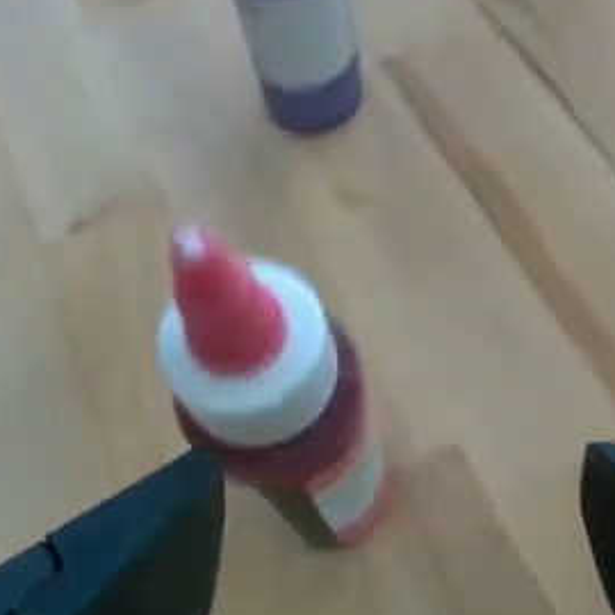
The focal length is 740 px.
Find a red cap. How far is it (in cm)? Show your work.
Location: (231, 313)
Opposite edges: (178, 311), (265, 285)
Size in the image = sqrt((265 - 178)**2 + (311 - 285)**2) = 91 px
Real size ~ 1.3 cm
Distance from the camera = focal length * real size / size in the image = 740 * 1.3 / 91 = 10.6 cm
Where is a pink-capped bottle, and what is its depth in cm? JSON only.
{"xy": [256, 354], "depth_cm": 10.9}
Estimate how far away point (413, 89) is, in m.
0.255
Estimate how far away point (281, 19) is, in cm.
21.0
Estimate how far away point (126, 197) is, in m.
0.250
